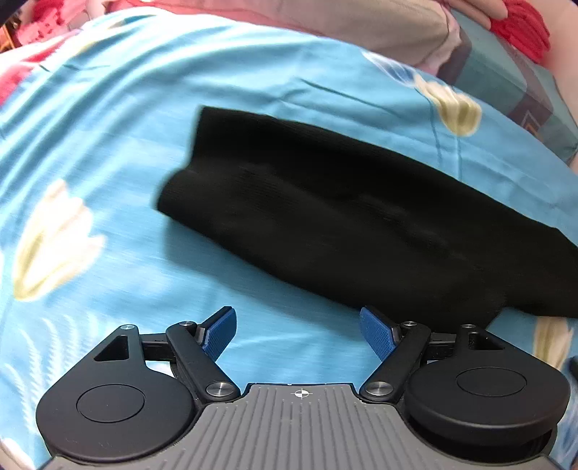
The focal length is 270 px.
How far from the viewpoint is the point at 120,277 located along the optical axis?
200 millimetres

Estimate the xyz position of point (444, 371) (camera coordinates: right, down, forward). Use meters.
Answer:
(0.040, 0.034, 0.061)

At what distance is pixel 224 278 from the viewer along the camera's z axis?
0.217m

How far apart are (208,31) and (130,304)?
376 millimetres

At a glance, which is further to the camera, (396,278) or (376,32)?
(376,32)

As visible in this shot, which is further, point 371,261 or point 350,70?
point 350,70

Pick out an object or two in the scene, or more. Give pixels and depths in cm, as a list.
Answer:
- black pants (361, 224): 23.2 cm

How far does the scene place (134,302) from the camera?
0.196 metres

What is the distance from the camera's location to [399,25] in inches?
21.12

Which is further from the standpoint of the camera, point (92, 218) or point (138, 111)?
point (138, 111)

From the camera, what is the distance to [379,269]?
22.1 centimetres

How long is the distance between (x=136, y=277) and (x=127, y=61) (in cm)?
29.8

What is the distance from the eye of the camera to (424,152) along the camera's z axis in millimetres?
290

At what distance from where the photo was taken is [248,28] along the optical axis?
1.009 feet

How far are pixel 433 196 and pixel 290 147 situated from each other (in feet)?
0.497

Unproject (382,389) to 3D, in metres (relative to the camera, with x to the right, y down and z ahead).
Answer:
(0.022, 0.038, 0.062)

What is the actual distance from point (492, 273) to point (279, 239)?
0.745ft

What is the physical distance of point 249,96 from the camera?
0.271 metres
